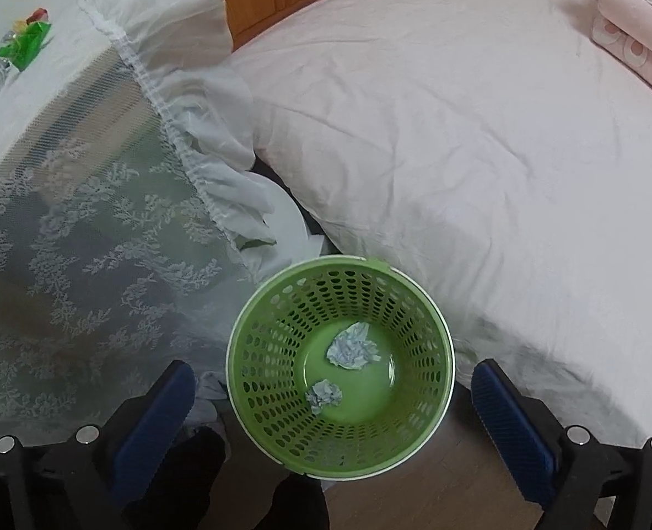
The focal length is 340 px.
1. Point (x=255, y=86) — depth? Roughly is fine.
Roughly 0.58m.
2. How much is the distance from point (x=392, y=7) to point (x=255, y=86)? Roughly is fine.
It's about 0.40m.
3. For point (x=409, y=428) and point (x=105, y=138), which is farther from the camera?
I think point (x=409, y=428).
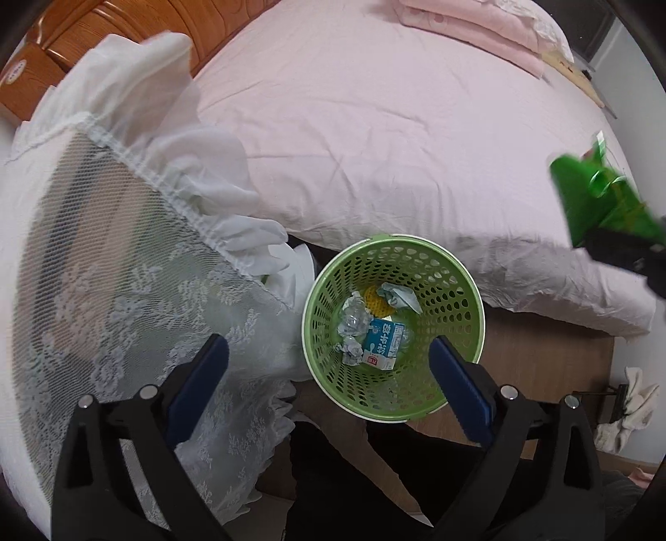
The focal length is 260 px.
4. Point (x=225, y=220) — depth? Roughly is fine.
Roughly 0.21m.
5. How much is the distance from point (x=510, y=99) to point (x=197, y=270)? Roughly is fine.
It's about 0.86m.
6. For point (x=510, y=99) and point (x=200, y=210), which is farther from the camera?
I think point (x=510, y=99).
